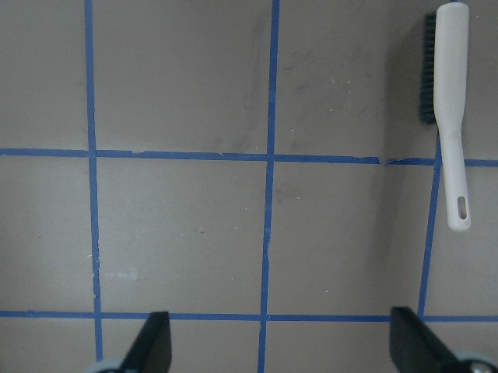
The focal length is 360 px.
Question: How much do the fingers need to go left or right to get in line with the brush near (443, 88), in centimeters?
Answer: Right: 22.1 centimeters

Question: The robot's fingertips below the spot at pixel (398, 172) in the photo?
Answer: Yes

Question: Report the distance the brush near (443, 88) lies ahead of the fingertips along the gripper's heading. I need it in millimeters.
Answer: 298 millimeters

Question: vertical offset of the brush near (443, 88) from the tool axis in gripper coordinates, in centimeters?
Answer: Up: 14.8 centimeters

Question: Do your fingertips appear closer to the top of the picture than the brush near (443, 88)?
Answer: No

